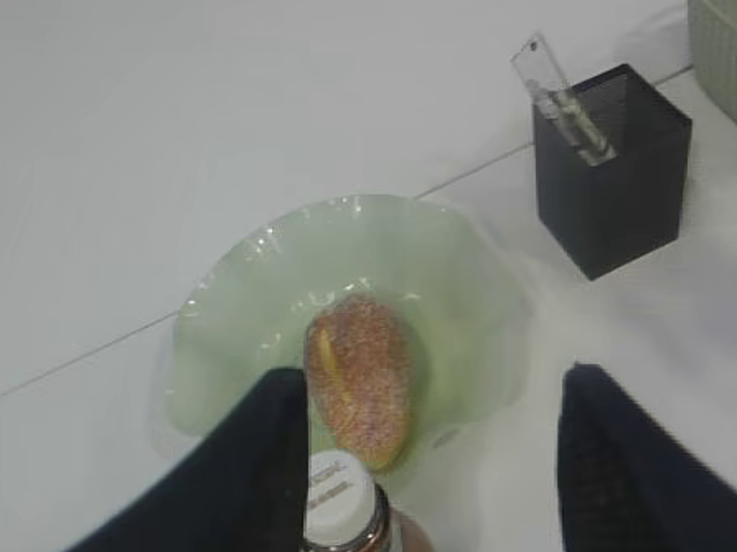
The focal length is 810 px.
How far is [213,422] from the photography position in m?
0.490

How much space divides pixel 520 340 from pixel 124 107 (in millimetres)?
464

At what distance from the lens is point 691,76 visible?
0.650 meters

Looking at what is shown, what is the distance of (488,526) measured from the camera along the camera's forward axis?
0.460 meters

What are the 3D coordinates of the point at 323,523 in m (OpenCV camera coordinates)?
(-0.016, 0.091, 0.311)

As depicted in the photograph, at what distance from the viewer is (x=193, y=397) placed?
0.498 meters

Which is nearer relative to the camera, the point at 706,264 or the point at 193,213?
the point at 706,264

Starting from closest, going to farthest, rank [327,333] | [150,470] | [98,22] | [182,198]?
[327,333] < [150,470] < [182,198] < [98,22]

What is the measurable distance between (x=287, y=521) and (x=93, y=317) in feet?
1.807

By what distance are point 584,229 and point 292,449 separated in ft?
1.442

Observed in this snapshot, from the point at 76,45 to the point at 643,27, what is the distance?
0.580 metres

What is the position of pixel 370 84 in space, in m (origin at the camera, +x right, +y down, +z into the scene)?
(0.001, -0.175, 0.730)

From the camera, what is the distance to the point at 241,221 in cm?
65.4

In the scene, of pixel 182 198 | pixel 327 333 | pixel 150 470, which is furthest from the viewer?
pixel 182 198

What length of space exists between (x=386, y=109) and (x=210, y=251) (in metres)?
0.198

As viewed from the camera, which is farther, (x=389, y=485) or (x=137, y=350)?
(x=137, y=350)

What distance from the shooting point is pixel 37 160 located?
756 millimetres

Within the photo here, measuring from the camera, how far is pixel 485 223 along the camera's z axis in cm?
59.9

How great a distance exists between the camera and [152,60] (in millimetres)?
824

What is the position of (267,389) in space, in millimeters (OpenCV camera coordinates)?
(-13, 15, 111)

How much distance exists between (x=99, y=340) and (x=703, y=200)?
0.446 metres

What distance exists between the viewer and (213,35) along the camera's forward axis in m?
0.830

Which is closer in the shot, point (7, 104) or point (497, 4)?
point (497, 4)
